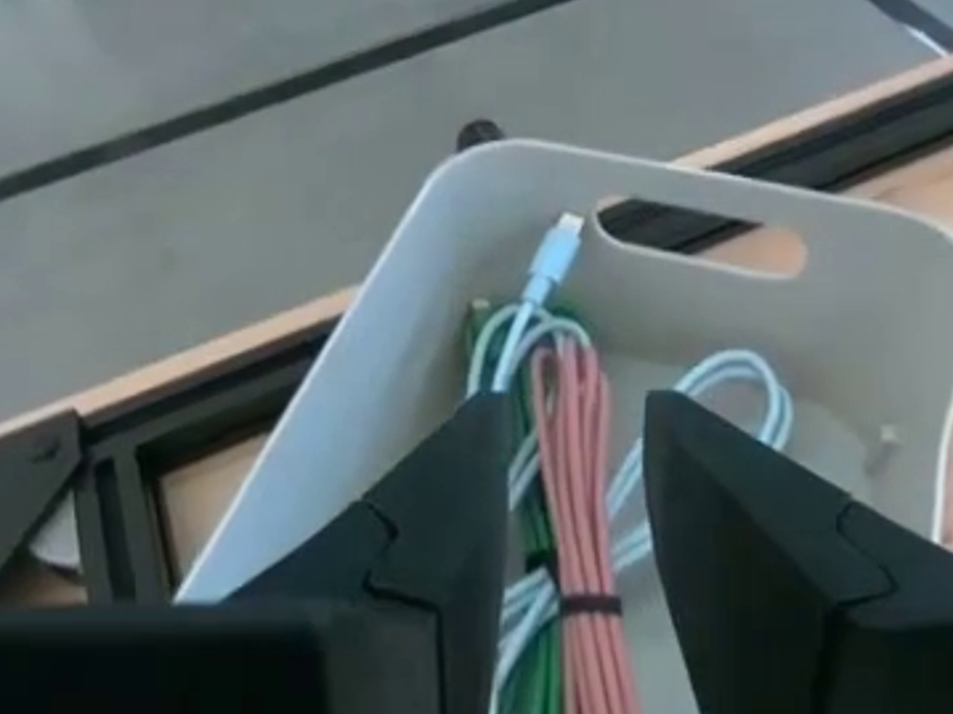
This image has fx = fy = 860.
Query: Sideways move to line up with the white bin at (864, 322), please. Use inches. Just the number. Positive means right.
Result: 3.5
Query: Find the depth of the white bin. Use inches. Just the number.
Result: 9.2
